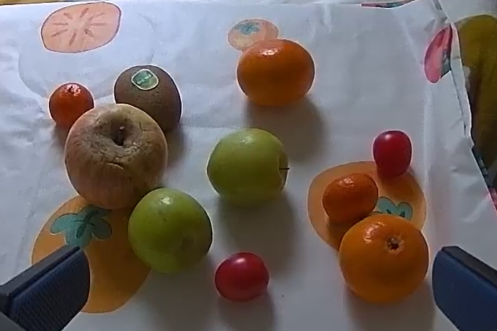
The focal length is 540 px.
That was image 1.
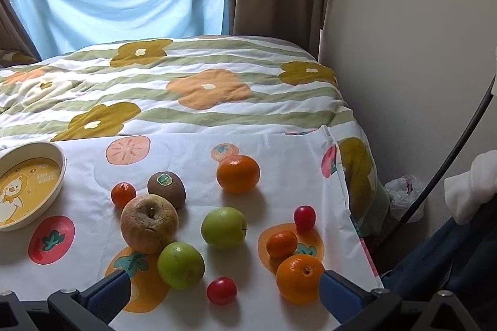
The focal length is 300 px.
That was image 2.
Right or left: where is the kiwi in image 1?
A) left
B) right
A
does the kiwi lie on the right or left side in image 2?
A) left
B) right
A
